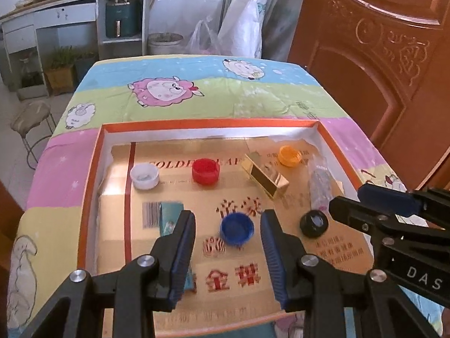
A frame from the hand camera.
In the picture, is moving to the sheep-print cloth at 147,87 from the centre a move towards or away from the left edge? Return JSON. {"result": "towards"}
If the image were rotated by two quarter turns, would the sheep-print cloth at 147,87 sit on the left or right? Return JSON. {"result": "right"}
